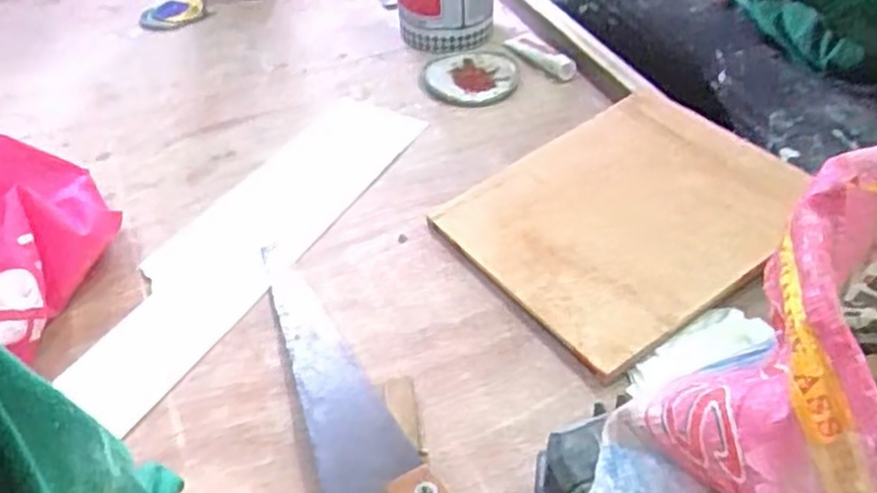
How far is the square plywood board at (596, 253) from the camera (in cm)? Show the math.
Edge pixels: (430, 222), (807, 174)
True size ≈ 45.6 cm
Apparent size = sqrt((807 - 430)^2 + (222 - 174)^2) = 380 px
Focal length ≈ 780 px
Distance from the camera = focal length * true size / apparent size = 780 * 45.6 / 380 = 93.6 cm
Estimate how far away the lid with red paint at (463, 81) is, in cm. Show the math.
Edge pixels: (421, 85), (518, 71)
True size ≈ 15.6 cm
Apparent size = sqrt((518 - 421)^2 + (85 - 71)^2) = 98 px
Distance from the camera = focal length * true size / apparent size = 780 * 15.6 / 98 = 124.2 cm
